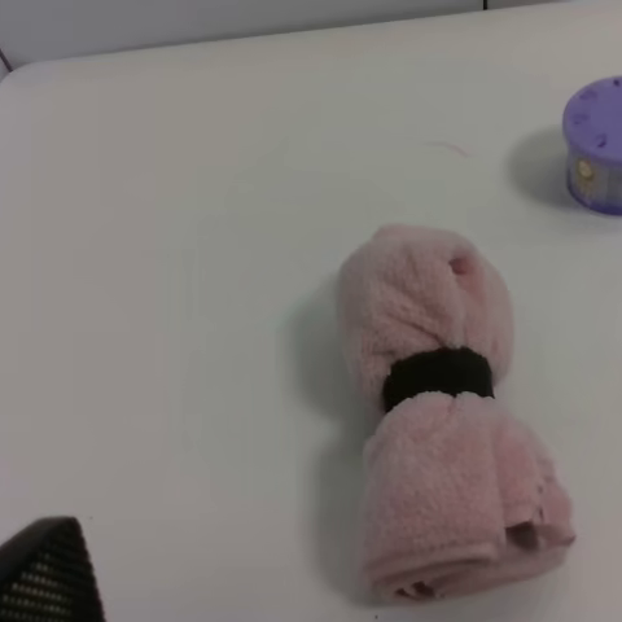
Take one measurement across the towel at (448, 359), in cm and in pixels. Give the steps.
Physical size ~ 16.3 cm
Edge pixels: (436, 230), (472, 591)
Size in pixels = sqrt((472 - 436)**2 + (591 - 230)**2) = 363 px
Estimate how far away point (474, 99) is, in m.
0.575
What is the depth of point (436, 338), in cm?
36.0
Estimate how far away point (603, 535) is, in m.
0.364
